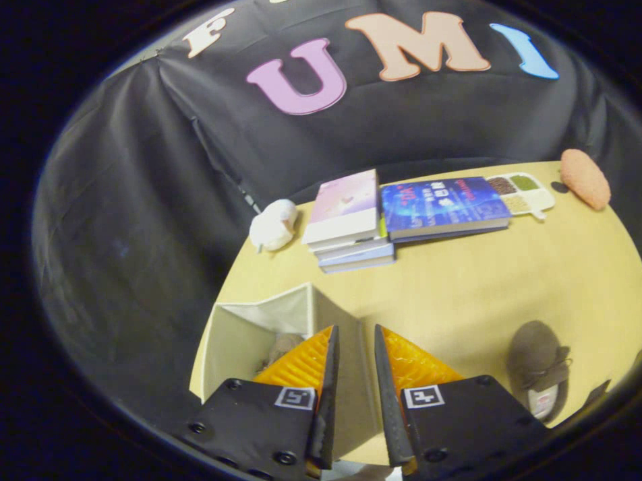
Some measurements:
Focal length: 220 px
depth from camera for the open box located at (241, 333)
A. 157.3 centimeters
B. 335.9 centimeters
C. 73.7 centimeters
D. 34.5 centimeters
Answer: D
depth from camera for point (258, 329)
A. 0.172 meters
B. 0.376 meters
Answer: B
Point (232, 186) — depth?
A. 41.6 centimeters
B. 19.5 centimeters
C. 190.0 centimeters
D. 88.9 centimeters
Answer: D
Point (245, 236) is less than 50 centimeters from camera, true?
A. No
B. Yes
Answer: A
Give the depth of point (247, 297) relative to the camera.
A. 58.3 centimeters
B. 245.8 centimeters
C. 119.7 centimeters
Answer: A
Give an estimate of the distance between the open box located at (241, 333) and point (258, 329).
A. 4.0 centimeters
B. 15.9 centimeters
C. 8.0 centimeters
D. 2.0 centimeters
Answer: A
